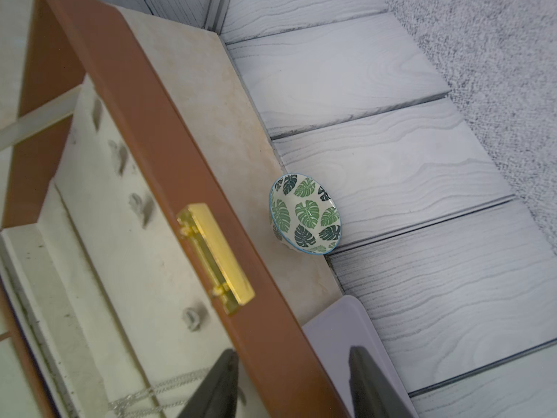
Operator: Looking at the image, is the leaf-patterned bowl seen at 306,223 situated on the gripper's left or right? Reply in plain English.
Robot: Right, judging by the image.
Operator: how far in front of the tool tip is the leaf-patterned bowl seen at 306,223, along the approach
Measure in m. Reply in plain English.
Robot: 0.273 m from the fingertips.
